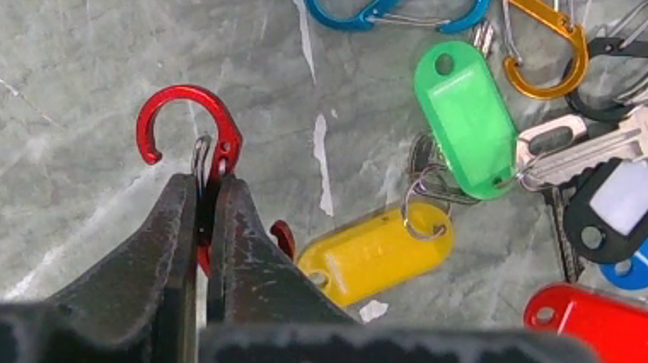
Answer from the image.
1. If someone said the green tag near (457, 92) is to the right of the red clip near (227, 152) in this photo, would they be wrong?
no
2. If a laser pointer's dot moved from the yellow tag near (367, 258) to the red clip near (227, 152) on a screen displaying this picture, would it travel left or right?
left
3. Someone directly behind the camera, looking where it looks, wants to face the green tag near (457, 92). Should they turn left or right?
right
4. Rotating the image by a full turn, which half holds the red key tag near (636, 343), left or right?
right
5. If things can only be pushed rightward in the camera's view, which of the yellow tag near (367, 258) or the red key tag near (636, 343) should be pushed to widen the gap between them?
the red key tag
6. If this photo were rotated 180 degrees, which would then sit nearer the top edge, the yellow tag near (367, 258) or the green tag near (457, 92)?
the yellow tag
